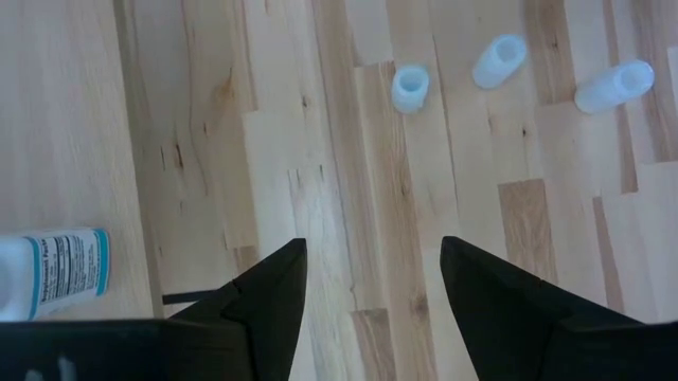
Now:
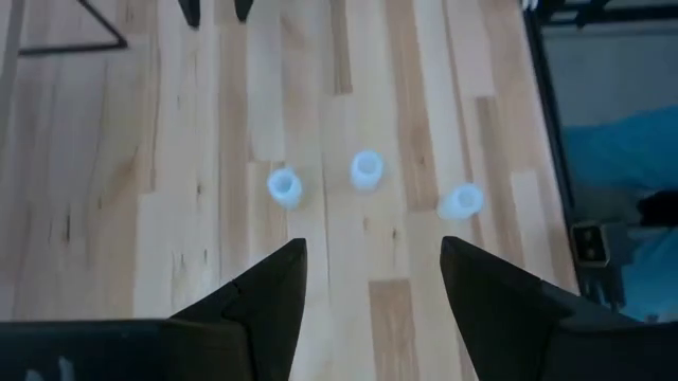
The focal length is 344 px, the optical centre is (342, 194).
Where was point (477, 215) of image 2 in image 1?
[625, 104]
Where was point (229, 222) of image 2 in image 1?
[341, 135]
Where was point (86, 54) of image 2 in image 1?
out of view
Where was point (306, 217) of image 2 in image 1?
[424, 121]
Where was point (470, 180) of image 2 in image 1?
[616, 61]
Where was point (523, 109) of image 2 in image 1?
out of view
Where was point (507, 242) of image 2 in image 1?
[663, 133]
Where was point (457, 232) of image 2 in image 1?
[598, 125]
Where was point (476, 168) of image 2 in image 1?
[623, 46]
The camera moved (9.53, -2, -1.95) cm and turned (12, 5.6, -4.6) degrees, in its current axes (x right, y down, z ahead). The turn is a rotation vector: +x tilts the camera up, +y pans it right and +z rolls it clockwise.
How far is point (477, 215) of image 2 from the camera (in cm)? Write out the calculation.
Match in image 1: (625, 104)
Lens distortion: small
Without the rotation = (625, 104) rotated by (-12, -5.6, 4.6) degrees = (570, 201)
Disparity in x = 570 − 477 = 93 px
Pixels from centre = 570 − 342 = 228 px
Depth = (focal length × move right − pixels from centre × move ahead) / disparity = (344 × 9.53 − 228 × (-1.95)) / 93 = (3278.32 − (-444.6)) / 93 = 3722.92 / 93 = 40.0 cm
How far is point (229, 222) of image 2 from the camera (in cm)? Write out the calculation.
Match in image 1: (341, 135)
Lens distortion: small
Without the rotation = (341, 135) rotated by (-12, -5.6, 4.6) degrees = (309, 206)
Disparity in x = 309 − 229 = 80 px
Pixels from centre = 309 − 342 = -33 px
Depth = (focal length × move right − pixels from centre × move ahead) / disparity = (344 × 9.53 − (-33) × (-1.95)) / 80 = (3278.32 − 64.35) / 80 = 3213.97 / 80 = 40.2 cm
